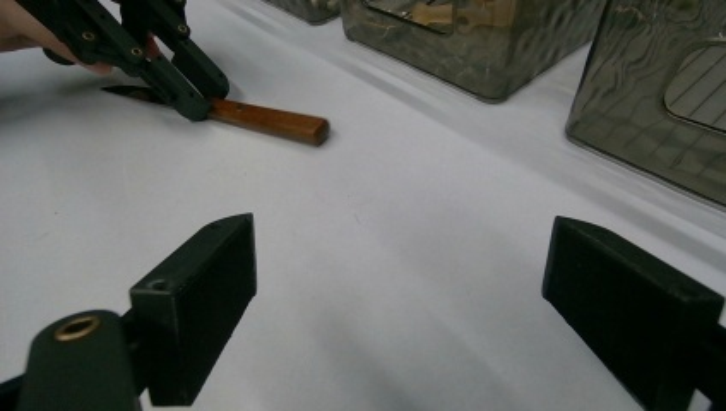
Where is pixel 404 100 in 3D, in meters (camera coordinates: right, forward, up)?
(0.026, 0.230, 0.065)

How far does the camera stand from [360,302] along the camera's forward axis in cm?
14.6

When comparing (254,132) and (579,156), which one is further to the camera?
(254,132)

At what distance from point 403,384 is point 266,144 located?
6.00 inches

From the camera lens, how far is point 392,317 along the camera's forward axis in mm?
140

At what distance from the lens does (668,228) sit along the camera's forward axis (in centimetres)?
15.0

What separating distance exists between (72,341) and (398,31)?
0.240m

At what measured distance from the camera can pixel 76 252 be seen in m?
0.183

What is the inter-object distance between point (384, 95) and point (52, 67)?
1.045ft

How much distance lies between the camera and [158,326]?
6.3cm

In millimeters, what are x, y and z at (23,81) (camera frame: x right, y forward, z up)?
(-299, 326, 109)

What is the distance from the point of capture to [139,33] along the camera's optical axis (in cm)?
24.4

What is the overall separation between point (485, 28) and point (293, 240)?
0.145 meters

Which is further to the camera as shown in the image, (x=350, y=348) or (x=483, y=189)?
(x=483, y=189)

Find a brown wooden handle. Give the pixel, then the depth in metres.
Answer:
(269,122), 0.216 metres

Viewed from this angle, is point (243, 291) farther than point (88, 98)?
No

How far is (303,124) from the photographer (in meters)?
0.209

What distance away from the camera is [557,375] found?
4.71 inches
